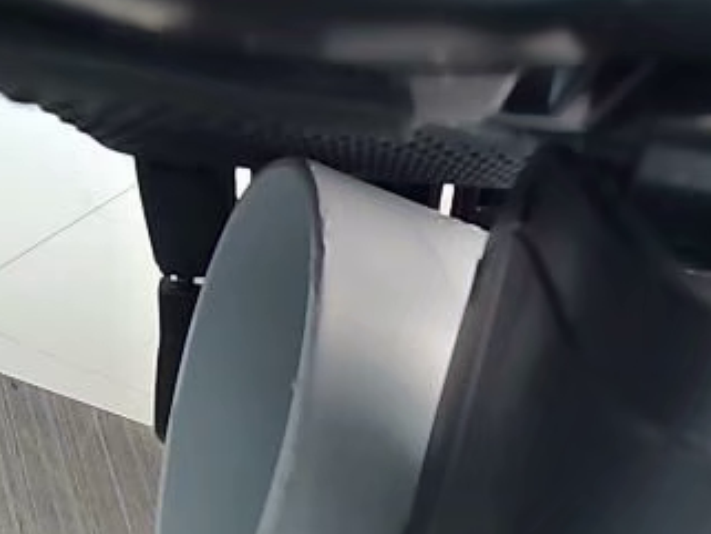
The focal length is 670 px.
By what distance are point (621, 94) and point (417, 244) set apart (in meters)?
0.043

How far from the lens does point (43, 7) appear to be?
0.052 meters

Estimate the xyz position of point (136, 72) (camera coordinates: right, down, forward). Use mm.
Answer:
(-17, -15, 56)

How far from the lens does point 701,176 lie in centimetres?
5.5

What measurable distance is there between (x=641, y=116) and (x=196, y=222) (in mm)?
107

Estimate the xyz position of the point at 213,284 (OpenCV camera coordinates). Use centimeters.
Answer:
(-2.8, 0.4, 13.5)

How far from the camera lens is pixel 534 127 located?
60mm

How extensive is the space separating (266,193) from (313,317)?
0.146 ft

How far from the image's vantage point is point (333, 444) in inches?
2.98

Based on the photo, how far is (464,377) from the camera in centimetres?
6.4

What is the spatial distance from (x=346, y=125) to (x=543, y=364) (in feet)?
0.090

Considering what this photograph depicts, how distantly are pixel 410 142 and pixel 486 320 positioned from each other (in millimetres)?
38

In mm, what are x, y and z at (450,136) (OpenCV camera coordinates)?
(12, -17, 87)

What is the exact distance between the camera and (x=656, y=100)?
5.5 centimetres

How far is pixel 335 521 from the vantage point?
0.247 feet

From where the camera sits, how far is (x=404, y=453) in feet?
0.258

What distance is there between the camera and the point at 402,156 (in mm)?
99

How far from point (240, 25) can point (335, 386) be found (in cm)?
4.1
